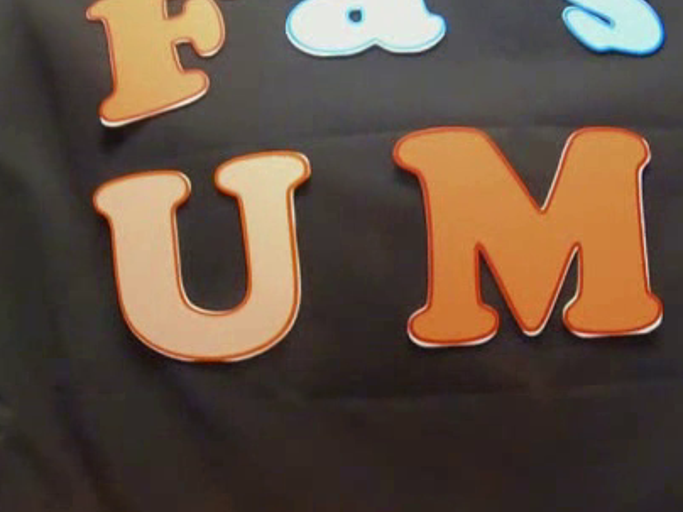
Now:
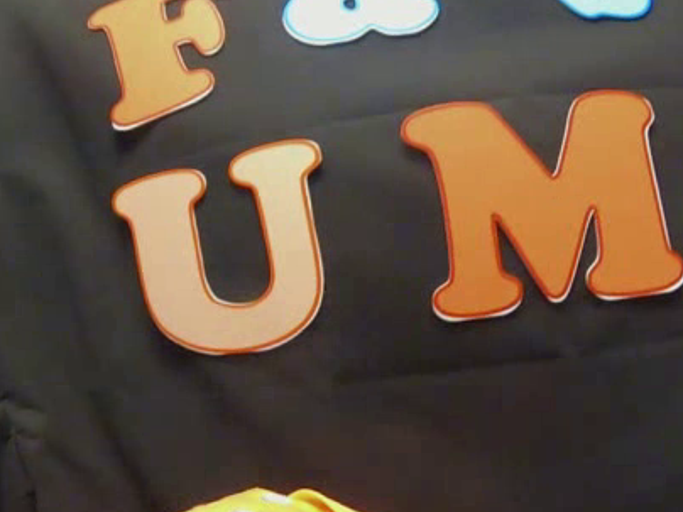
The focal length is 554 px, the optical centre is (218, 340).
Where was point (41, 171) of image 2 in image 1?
[24, 161]
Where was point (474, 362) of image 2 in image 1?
[443, 388]
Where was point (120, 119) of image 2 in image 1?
[110, 114]
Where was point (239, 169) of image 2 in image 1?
[225, 176]
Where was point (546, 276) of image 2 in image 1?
[523, 308]
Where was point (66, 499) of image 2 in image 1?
[27, 494]
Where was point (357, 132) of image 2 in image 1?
[349, 149]
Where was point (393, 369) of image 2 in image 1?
[362, 388]
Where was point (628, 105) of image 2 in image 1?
[625, 144]
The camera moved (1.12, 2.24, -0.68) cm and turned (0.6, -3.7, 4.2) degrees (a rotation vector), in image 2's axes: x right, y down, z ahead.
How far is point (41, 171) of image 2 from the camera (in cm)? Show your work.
In image 1: (24, 161)
Lens distortion: too large to triangulate
Estimated depth ≈ 91.0 cm
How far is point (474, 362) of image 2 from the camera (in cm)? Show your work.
In image 1: (443, 388)
Lens distortion: too large to triangulate
Estimated depth ≈ 69.0 cm
